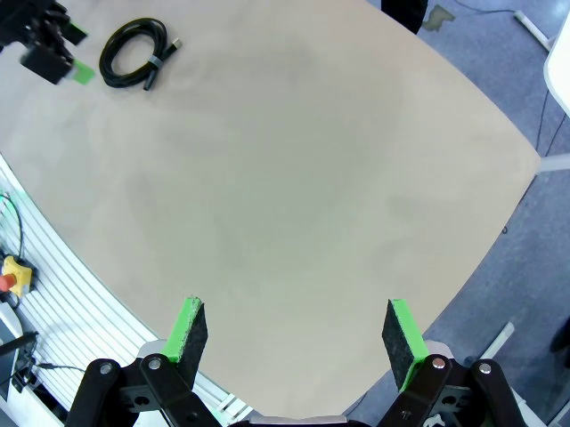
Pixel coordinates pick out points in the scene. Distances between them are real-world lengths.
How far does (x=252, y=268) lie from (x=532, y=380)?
1.860 metres

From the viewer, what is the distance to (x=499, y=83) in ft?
3.929

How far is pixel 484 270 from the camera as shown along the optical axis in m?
1.274

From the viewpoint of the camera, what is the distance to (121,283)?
0.454m

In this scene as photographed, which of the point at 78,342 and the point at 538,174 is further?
the point at 538,174

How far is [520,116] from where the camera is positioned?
1.202 m

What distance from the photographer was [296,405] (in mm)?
446

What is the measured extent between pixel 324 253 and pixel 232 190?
5.95 inches

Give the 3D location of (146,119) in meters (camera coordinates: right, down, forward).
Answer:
(-0.210, -0.153, 0.437)

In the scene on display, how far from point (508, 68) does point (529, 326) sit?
4.274 feet

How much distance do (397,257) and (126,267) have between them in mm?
398

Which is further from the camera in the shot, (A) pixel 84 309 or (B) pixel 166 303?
(A) pixel 84 309

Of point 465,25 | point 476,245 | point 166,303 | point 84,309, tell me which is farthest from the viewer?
point 465,25

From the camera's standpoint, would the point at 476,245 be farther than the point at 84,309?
No

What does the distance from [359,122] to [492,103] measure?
220 mm

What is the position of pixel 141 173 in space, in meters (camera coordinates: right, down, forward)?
(-0.215, -0.072, 0.442)

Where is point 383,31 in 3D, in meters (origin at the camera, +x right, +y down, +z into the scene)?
(0.142, -0.279, 0.404)

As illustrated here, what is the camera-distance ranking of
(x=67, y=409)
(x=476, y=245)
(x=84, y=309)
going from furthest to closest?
(x=67, y=409) > (x=84, y=309) > (x=476, y=245)

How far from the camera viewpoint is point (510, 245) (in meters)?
1.252

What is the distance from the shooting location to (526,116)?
3.933 ft

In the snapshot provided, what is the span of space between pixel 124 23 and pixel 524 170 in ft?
2.287

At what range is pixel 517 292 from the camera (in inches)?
49.63

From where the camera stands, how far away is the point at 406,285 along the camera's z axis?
42.4 cm
